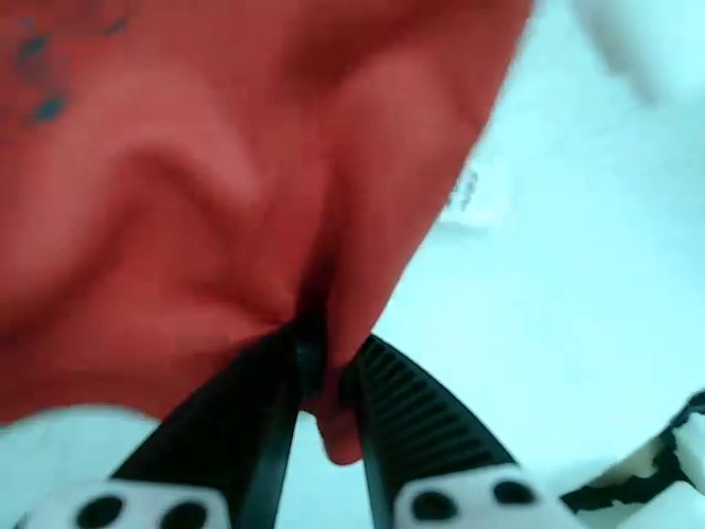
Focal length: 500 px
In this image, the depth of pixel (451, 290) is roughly 128 millimeters.
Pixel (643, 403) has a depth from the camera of 163 millimeters.
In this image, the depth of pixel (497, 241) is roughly 122 millimeters.
